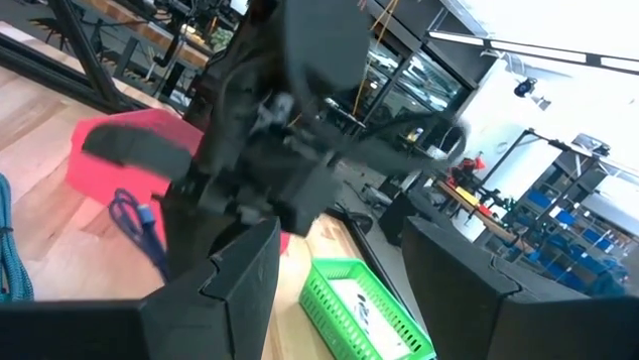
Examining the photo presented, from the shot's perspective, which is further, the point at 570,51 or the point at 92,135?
the point at 570,51

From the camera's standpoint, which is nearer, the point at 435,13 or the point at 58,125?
the point at 58,125

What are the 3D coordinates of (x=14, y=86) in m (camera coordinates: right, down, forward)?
(-0.411, -0.126, 0.432)

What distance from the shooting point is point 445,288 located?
0.259 ft

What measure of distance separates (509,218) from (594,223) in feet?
3.576

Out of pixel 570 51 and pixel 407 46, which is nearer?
pixel 570 51

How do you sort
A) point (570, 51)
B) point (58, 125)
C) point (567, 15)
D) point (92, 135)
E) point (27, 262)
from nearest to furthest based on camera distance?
point (92, 135)
point (27, 262)
point (58, 125)
point (570, 51)
point (567, 15)

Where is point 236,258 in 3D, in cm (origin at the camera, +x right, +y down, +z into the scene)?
(-1.9, 1.8, 7.4)

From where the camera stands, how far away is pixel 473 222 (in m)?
3.287

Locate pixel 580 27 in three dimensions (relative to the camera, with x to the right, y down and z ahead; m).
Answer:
(2.446, -1.428, 3.051)

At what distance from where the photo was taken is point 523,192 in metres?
3.736

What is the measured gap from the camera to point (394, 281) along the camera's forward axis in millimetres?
572

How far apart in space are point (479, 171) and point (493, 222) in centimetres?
86.9

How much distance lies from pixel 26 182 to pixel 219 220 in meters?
0.240

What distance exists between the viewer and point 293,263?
0.475 metres

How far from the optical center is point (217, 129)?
8.56 inches

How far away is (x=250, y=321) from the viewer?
73 mm

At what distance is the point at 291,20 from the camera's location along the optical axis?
0.177 metres

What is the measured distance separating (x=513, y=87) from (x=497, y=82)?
224mm

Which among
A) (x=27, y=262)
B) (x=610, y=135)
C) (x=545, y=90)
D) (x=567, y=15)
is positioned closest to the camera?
(x=27, y=262)

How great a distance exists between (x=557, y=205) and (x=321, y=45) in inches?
177.27

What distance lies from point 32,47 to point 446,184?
3507 millimetres

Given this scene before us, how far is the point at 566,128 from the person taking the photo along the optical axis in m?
4.088
